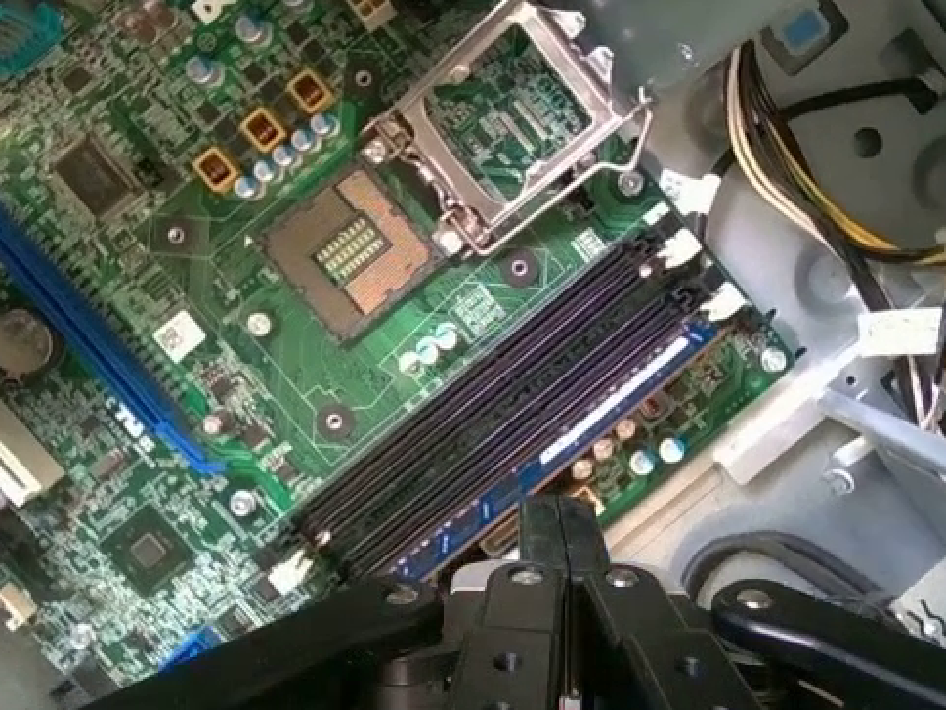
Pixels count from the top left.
Tell me if the square CPU socket at pixel <348, 249> would slide into a 0.022 m opening without touching the sides. No
What's the distance to the green motherboard from the camera position? About 0.234 m
What's the depth to the square CPU socket at pixel <348, 249>? About 0.237 m
